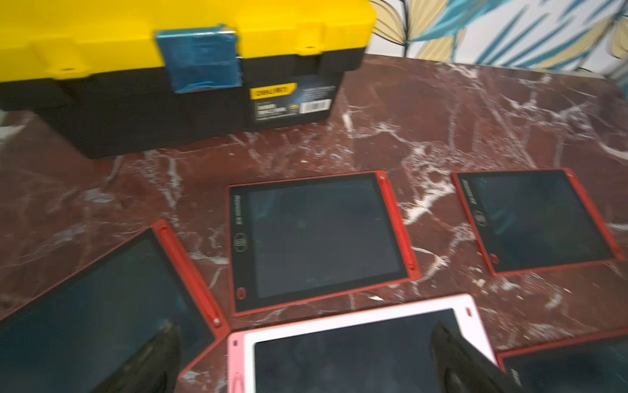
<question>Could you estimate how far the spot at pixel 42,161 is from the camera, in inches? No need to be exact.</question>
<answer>The spot at pixel 42,161 sits about 11 inches away.</answer>
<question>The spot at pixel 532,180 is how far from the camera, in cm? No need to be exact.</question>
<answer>Roughly 41 centimetres.</answer>
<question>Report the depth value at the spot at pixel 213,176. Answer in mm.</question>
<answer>It's 320 millimetres away.</answer>
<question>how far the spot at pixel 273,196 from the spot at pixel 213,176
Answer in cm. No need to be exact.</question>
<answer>My estimate is 8 centimetres.</answer>
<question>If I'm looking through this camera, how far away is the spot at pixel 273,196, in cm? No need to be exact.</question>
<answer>32 centimetres or so.</answer>
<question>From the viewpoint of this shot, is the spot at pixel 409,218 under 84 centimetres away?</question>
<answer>yes</answer>
